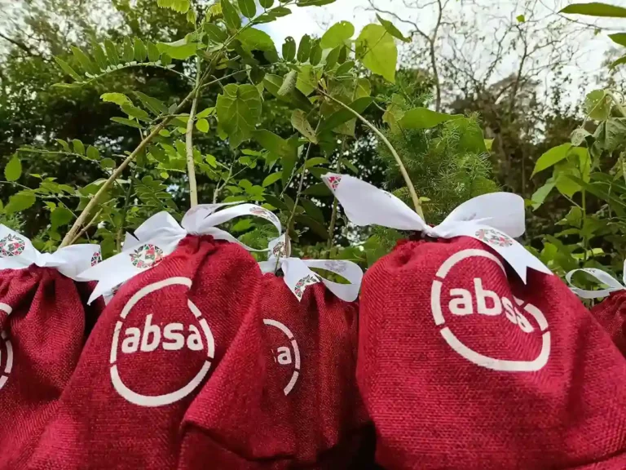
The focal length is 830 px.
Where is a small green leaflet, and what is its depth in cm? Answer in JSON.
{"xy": [425, 118], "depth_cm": 86.8}
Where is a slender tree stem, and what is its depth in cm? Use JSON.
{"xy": [118, 173], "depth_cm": 87.1}
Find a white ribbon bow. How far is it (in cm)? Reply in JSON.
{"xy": [460, 220], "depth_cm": 76.8}
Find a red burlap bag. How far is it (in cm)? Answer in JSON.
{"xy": [284, 383], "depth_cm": 74.6}
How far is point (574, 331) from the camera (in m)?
0.686
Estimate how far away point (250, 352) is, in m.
0.682
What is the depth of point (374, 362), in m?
0.679
